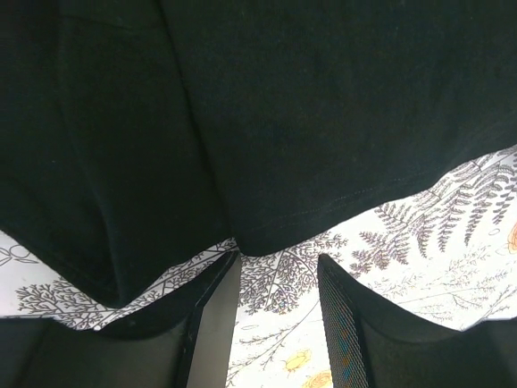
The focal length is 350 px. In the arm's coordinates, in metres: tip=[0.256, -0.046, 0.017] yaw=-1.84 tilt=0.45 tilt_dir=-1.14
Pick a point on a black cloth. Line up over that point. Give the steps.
Black cloth: pixel (173, 127)
Going straight down, the gripper lands at: (274, 258)
Gap right in the picture ≈ -0.032 m
Gap up in the picture ≈ 0.064 m
Picture right, in the arm's axes = (cos(yaw), sin(yaw)) = (cos(-1.84), sin(-1.84)) = (-0.266, -0.964)
Picture up, in the arm's axes = (-sin(yaw), cos(yaw)) = (0.964, -0.266)
Move = gap right * picture right + gap up * picture up = -0.032 * (-0.266, -0.964) + 0.064 * (0.964, -0.266) = (0.070, 0.014) m
New position = tip + move = (0.256, -0.046) + (0.070, 0.014) = (0.326, -0.032) m
Distance to move = sqrt(0.070^2 + 0.014^2) = 0.071 m
Lined up before moving (within 0.02 m)? 0.071 >= 0.02, so no
